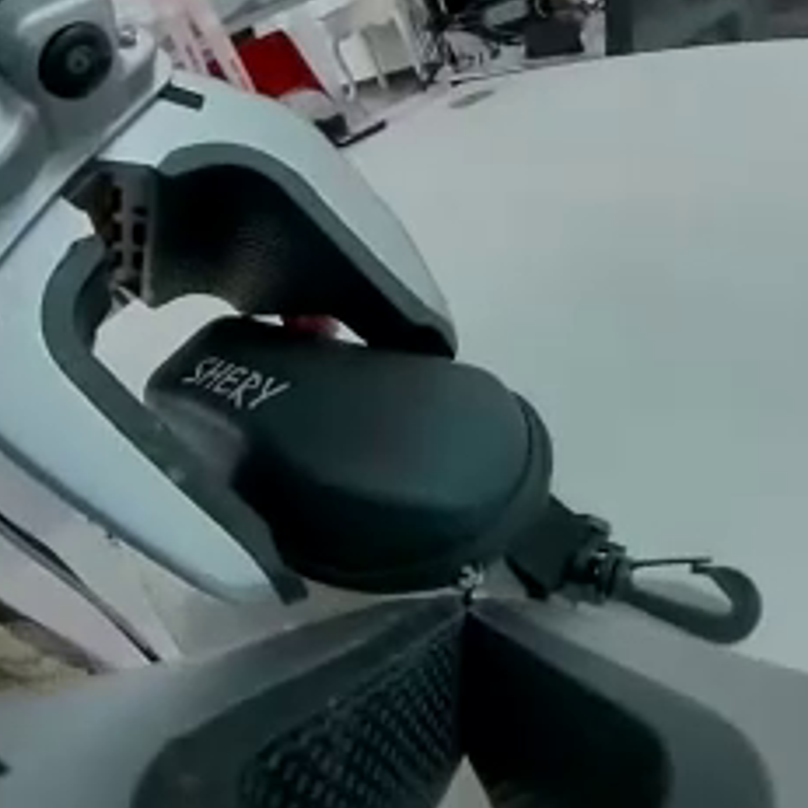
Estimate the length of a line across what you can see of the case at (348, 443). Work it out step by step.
Actual size ~ 6.2 cm
Edges: (321, 583), (367, 346)
Apparent size = sqrt((367 - 321)**2 + (583 - 346)**2) = 241 px
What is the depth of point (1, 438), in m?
0.082
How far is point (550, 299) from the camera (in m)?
0.240
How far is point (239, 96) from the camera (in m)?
0.135
